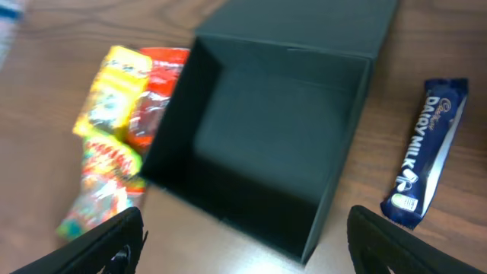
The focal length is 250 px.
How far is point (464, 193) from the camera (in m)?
0.22
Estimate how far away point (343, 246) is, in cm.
25.1
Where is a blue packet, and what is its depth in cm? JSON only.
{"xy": [405, 205], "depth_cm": 21.8}
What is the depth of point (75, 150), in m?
0.45
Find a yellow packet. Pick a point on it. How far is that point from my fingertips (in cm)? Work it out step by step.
Where the fingertips would meet: at (240, 226), depth ≈ 9.5 cm
Yellow packet: at (120, 81), depth ≈ 39.4 cm
Ahead = object depth - fingertip depth = 39.4 - 9.5 = 29.9 cm
Right of the fingertips ≈ -19.3 cm
Down from the fingertips ≈ -12.3 cm
Straight-line distance = √(ahead² + right² + down²) = √(29.9² + (-19.3)² + (-12.3)²) = 37.7 cm
